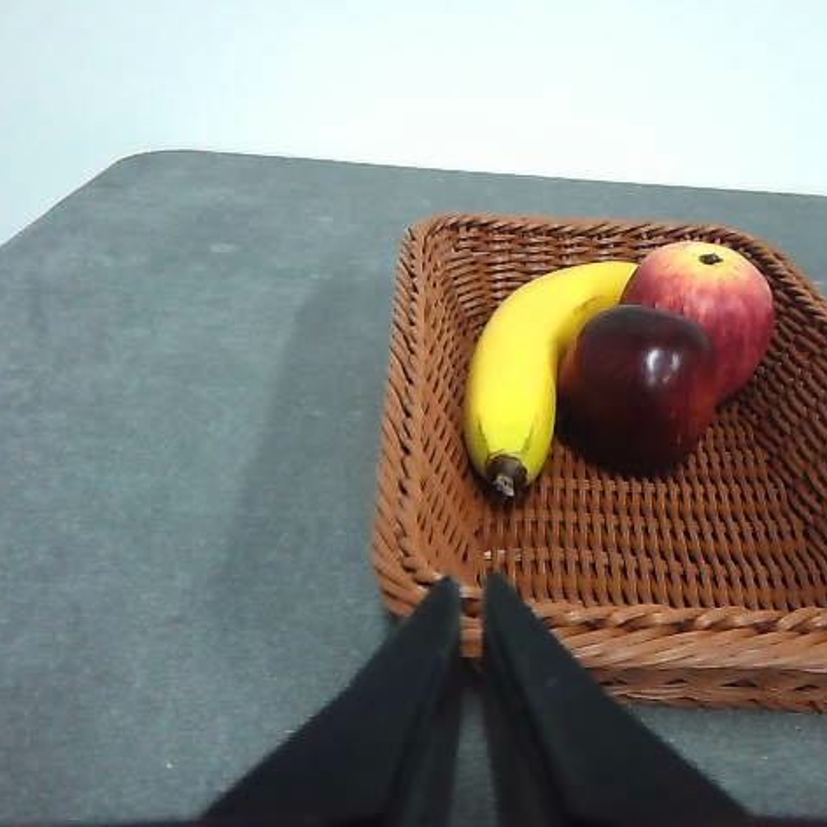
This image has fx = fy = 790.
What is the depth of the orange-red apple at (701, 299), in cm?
35.9
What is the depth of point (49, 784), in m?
0.214
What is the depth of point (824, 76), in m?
0.669
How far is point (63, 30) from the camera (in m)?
0.647
